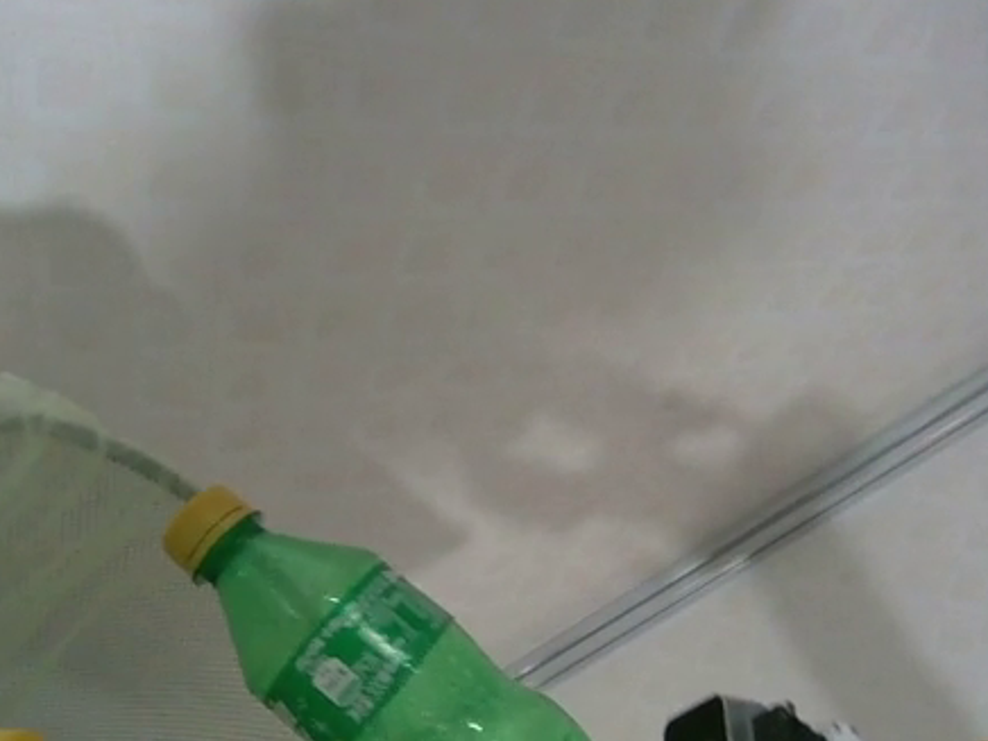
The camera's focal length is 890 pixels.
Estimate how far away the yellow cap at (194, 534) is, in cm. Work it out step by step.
True span ≈ 2.9 cm
Edges: (171, 558), (235, 494)
Span in the image = sqrt((235 - 171)^2 + (558 - 494)^2) = 91 px
Distance from the camera = focal length * true span / span in the image = 890 * 2.9 / 91 = 28.4 cm
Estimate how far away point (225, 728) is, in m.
0.43
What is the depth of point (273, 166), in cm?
45.1
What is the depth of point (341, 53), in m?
0.42
